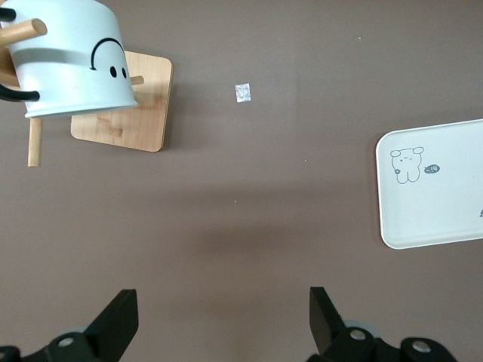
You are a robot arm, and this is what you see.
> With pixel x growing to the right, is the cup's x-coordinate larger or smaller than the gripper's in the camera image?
smaller
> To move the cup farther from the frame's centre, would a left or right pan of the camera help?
right
